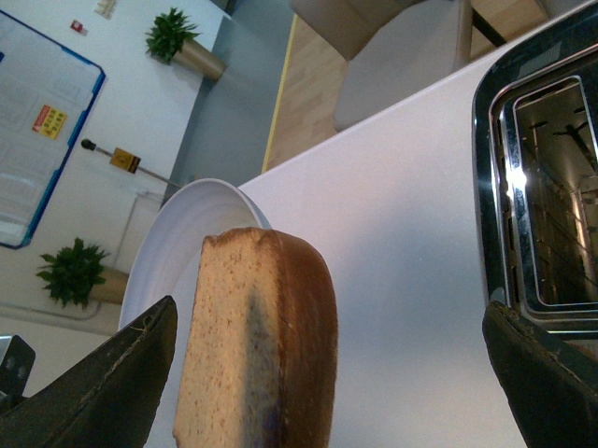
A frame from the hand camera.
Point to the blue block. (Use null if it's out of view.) null
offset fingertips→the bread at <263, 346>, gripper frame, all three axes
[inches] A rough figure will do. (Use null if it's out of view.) left 1, down 1, forward 0
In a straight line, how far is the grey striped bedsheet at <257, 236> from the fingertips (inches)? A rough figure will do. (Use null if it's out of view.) null
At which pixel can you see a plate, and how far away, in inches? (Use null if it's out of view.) <178, 243>, 11in
